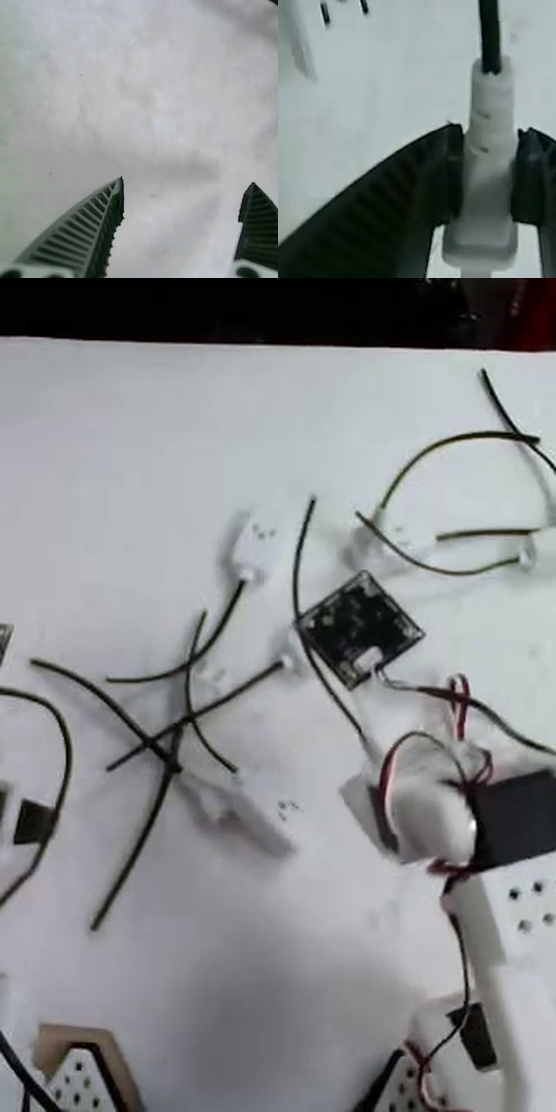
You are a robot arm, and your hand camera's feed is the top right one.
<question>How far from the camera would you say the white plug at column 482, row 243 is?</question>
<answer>12.9cm</answer>
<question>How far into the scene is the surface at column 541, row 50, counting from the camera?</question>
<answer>20.9cm</answer>
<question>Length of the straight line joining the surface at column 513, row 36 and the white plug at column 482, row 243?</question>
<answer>9.8cm</answer>
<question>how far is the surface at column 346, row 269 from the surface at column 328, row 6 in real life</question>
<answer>12.7cm</answer>
